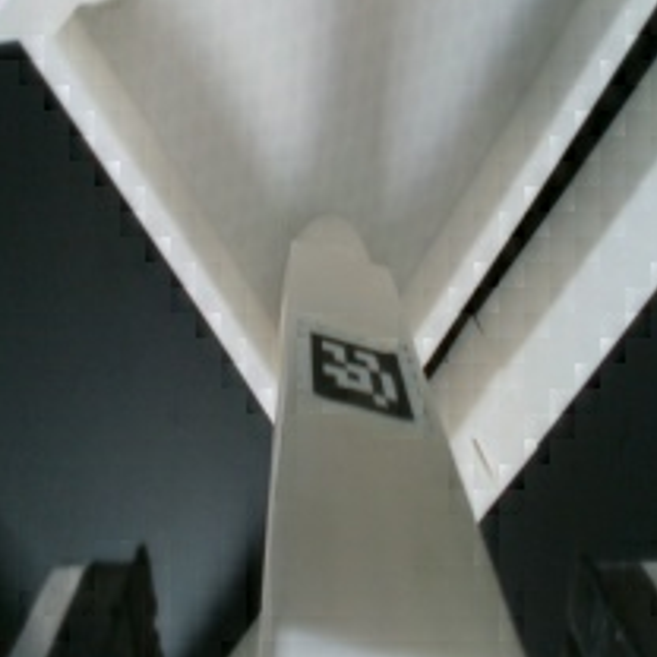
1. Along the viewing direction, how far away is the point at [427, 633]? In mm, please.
61 millimetres
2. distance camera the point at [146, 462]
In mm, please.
195 millimetres
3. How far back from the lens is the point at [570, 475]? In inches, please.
8.1 inches
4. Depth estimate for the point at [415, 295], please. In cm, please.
17.6 centimetres
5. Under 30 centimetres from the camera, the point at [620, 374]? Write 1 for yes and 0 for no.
1
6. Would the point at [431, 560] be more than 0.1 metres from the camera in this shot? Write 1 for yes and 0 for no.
0
